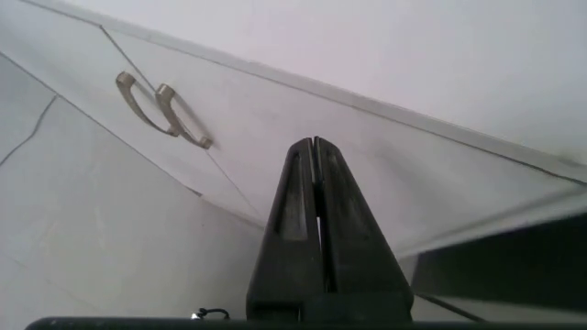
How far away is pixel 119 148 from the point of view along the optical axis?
34.47 inches

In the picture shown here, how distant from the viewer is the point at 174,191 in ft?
2.676

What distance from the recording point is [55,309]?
29.90 inches

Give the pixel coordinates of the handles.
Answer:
(163,105)
